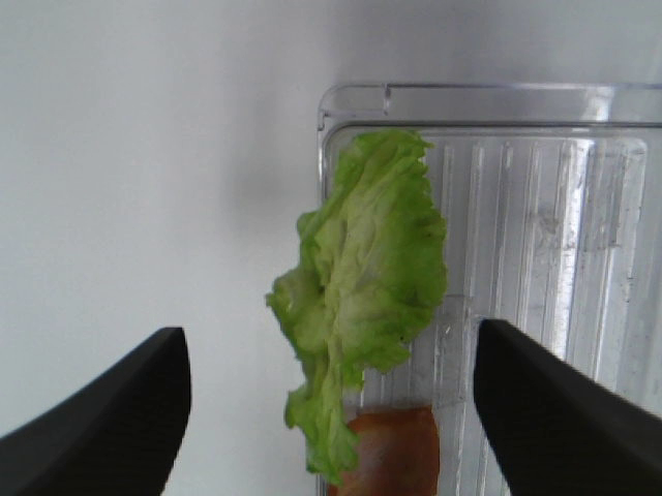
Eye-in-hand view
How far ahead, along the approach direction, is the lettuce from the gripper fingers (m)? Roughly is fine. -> about 0.07 m
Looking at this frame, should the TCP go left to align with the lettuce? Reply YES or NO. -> NO
